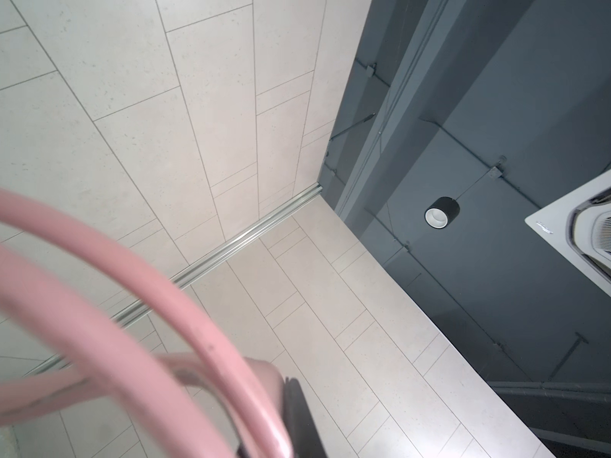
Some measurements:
[request] What is the distance between the camera and the surface at [265, 310]? No need to be exact.
[reply] 70 cm.
[request] Length of the straight line joining the surface at [108, 217] and the surface at [529, 281]? No need to be exact.
[reply] 316 cm.
[request] How far back from the lens is the surface at [249, 236]? No need to be exact.
[reply] 77 cm.
[request] What depth would a depth sensor at the camera report for the surface at [296, 170]? No need to be exact.
[reply] 73 cm.
